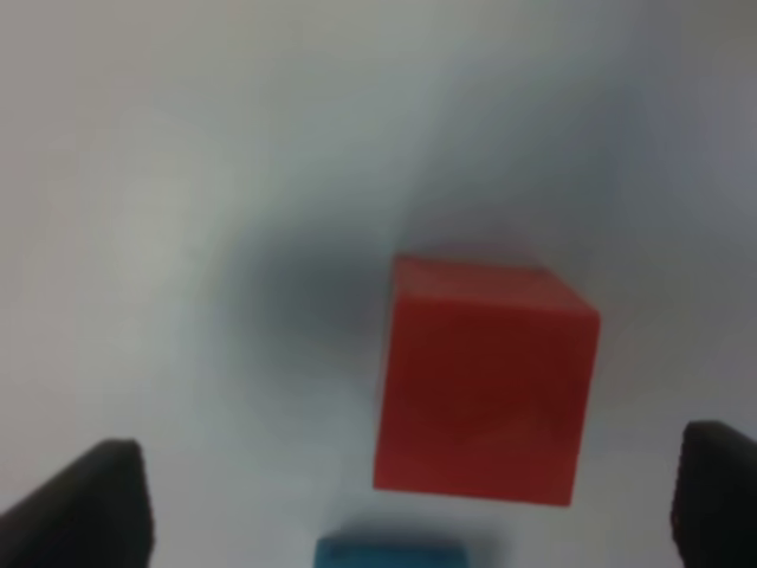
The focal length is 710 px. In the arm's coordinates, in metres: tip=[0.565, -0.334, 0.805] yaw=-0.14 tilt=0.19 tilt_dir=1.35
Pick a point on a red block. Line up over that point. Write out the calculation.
Red block: pixel (485, 379)
Spot straight below the gripper: (400, 445)
Error right in the image ≈ 0.015 m
Error up in the image ≈ 0.012 m
Image right, in the arm's axes = (cos(yaw), sin(yaw)) = (cos(-0.14), sin(-0.14)) = (0.990, -0.140)
Image up, in the arm's axes = (-sin(yaw), cos(yaw)) = (0.140, 0.990)
Move = error right × image right + error up × image up = 0.015 × (0.990, -0.140) + 0.012 × (0.140, 0.990) = (0.017, 0.010) m
Goal = tip + move = (0.565, -0.334) + (0.017, 0.010) = (0.582, -0.324) m
Length of the move = √(0.017² + 0.010²) = 0.01972 m
Already lined up (within 0.02 m)? 0.01972 < 0.02, so yes
